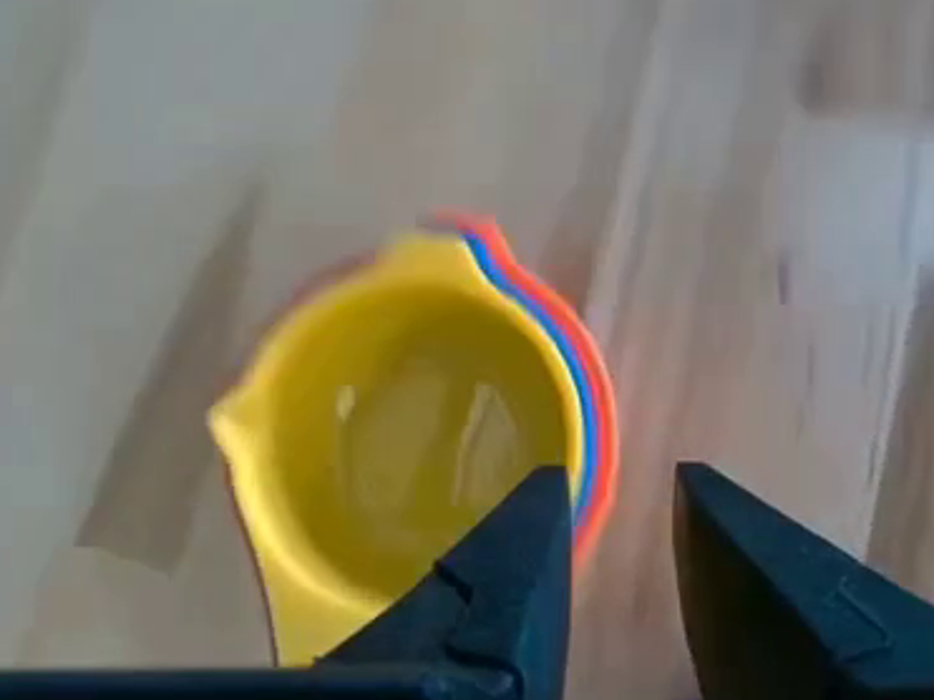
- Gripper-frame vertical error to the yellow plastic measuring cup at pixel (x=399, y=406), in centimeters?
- down 2.7 centimeters
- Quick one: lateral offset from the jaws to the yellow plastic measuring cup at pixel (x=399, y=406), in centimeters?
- left 4.9 centimeters
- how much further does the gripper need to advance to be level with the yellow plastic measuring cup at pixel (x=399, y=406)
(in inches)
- 3.5 inches
